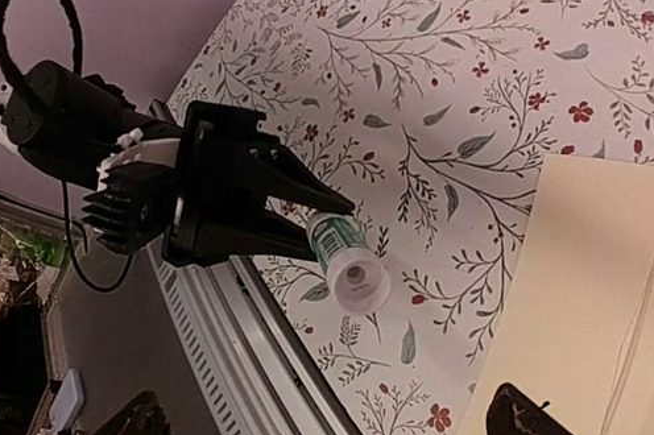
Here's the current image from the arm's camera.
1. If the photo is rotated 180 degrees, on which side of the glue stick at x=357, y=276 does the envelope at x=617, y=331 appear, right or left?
left
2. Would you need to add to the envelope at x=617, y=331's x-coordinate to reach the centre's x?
no
